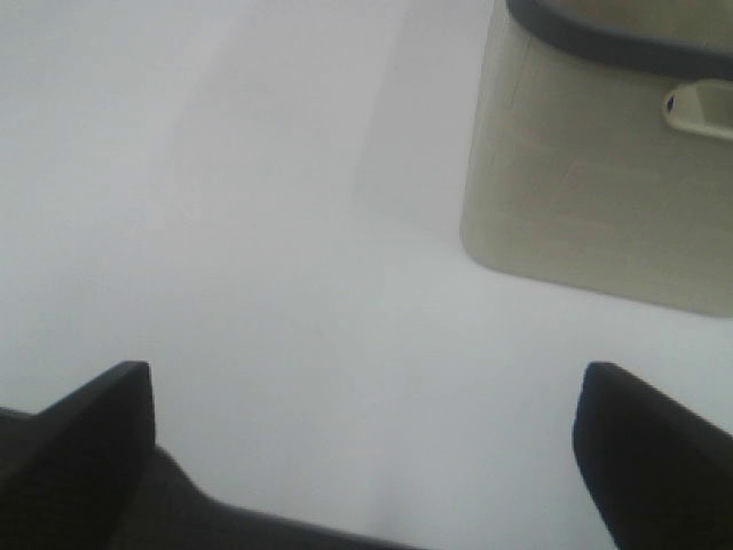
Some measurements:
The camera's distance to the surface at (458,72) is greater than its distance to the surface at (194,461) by 22.6 cm.
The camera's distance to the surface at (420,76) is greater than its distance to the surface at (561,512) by 22.0 cm.
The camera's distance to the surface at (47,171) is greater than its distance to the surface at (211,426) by 10.6 cm.
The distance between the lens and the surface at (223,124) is 49.3 cm.
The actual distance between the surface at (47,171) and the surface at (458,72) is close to 37.1 cm.
